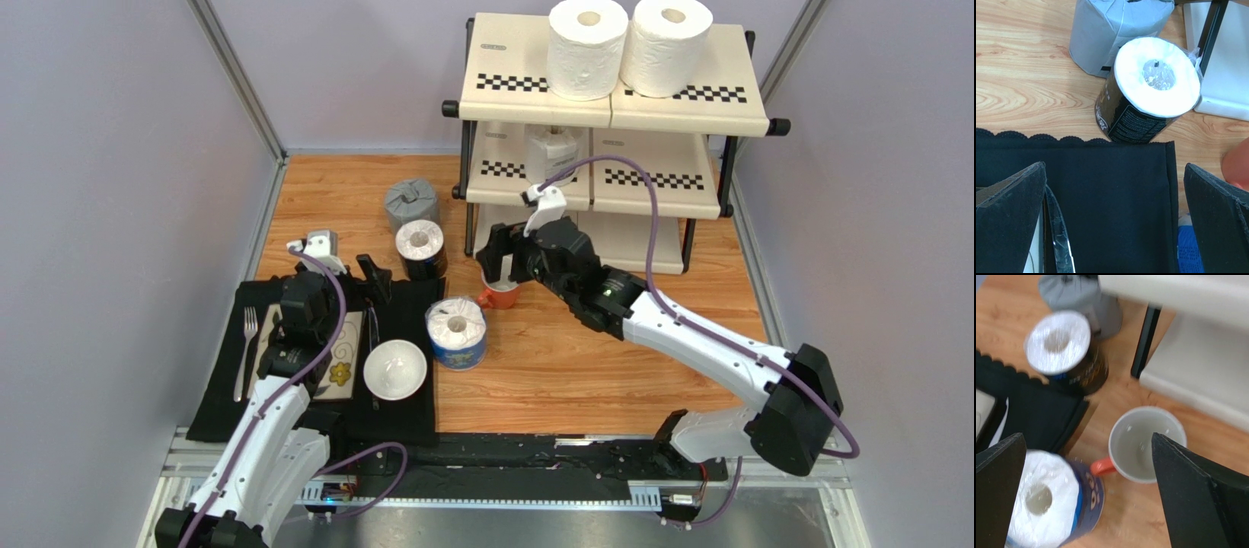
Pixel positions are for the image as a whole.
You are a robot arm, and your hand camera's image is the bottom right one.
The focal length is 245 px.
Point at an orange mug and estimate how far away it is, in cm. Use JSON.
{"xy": [1145, 444], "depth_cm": 34.2}
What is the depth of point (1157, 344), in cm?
40.2
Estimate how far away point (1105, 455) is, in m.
0.379
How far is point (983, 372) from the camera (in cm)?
50.2
